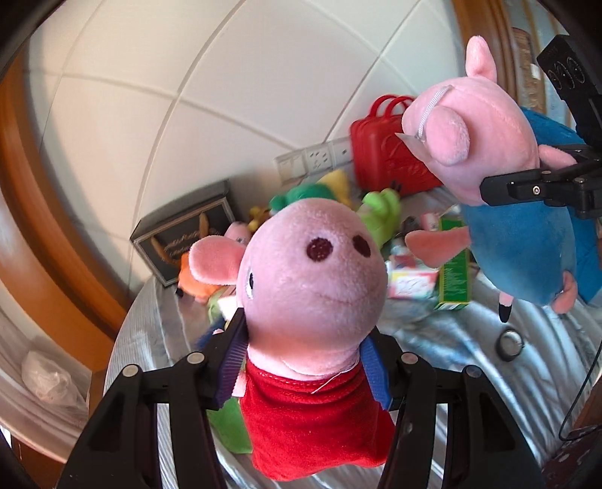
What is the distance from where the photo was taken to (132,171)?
0.455 metres

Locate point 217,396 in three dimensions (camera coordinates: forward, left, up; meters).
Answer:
(0.062, 0.027, -0.047)

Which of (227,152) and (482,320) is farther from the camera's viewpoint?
(227,152)

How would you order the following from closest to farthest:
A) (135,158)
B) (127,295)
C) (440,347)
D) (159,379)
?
(159,379) < (440,347) < (135,158) < (127,295)

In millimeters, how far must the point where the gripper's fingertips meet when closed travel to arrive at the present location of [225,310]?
257

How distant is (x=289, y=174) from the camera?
2.020 ft

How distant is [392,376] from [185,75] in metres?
0.637

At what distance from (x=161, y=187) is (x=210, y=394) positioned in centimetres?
60.6

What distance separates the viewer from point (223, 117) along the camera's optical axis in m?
0.477

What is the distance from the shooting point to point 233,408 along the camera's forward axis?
28.3cm

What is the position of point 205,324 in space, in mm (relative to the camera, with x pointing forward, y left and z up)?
(427, 192, -141)

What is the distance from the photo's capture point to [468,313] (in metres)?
0.314

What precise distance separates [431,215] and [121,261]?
34.36 inches

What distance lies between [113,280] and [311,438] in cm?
74.9

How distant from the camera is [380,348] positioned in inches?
3.32

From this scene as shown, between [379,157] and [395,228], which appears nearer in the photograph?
[395,228]

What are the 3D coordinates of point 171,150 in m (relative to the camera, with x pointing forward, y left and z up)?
(0.471, 0.321, 0.261)

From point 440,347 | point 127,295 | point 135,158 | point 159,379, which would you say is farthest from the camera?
point 127,295

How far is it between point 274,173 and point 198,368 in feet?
1.981

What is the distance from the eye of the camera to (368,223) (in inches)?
15.30

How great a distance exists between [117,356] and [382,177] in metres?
0.825

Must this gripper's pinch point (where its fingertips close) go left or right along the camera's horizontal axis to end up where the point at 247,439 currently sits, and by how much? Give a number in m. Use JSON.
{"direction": "left", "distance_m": 0.074}

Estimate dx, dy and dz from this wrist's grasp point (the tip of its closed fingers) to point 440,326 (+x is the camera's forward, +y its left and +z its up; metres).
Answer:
(0.186, -0.231, -0.083)

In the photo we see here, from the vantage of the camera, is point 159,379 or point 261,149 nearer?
point 159,379

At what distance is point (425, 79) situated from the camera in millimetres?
551

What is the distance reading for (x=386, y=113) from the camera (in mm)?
476

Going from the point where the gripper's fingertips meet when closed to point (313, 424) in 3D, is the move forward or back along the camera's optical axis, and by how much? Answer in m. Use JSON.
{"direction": "back", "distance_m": 0.039}
